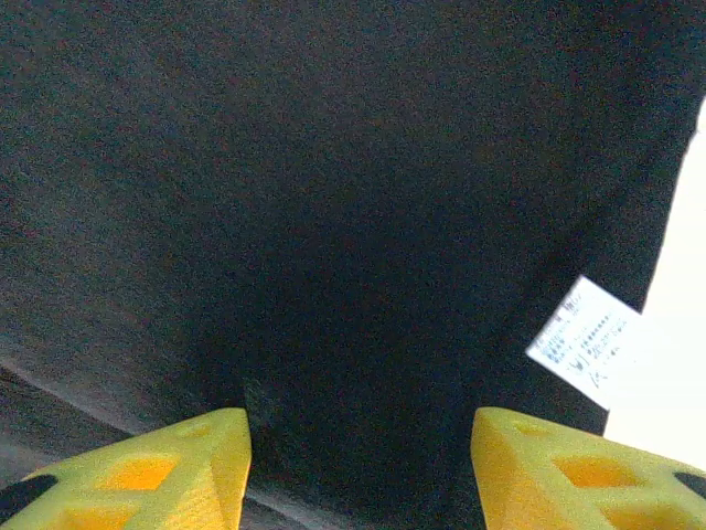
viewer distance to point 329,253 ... 10.2 cm.
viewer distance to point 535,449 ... 7.0 cm.
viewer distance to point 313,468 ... 10.7 cm.
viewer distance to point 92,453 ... 7.1 cm.
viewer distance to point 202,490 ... 6.8 cm.
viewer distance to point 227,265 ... 9.9 cm.
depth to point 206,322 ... 10.0 cm.
